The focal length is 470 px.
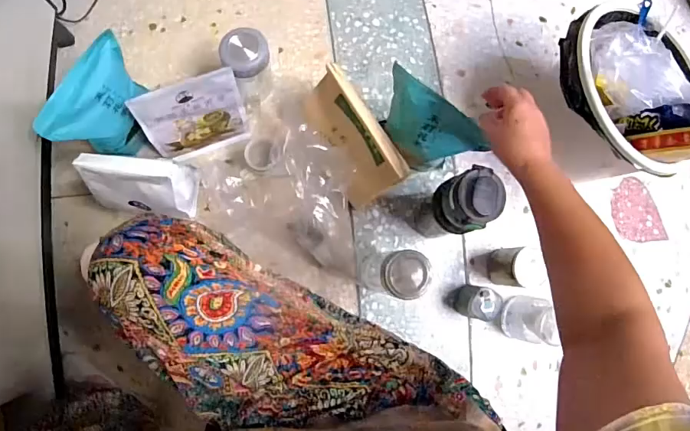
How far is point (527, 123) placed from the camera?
44.0 cm

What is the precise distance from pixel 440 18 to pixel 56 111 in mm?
714

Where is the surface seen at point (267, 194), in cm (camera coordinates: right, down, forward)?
(-12.7, -3.5, 76.6)

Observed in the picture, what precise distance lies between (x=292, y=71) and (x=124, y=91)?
1.018 ft

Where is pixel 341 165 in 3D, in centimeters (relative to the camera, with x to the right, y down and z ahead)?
(-0.6, -7.5, 71.4)

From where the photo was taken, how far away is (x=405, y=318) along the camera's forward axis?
0.80 metres

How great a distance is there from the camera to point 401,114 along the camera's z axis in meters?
0.66

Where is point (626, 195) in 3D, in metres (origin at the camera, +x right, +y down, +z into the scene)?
(0.594, -0.037, 0.858)

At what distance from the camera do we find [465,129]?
0.61 meters

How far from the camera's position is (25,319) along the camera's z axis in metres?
0.51

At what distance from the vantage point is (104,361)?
2.478 ft

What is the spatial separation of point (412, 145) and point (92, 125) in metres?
0.47

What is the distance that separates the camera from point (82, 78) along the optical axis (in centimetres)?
55.0

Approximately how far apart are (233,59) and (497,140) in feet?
1.35

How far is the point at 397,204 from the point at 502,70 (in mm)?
354

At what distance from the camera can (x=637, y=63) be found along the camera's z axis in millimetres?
513

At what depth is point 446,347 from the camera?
80.2cm
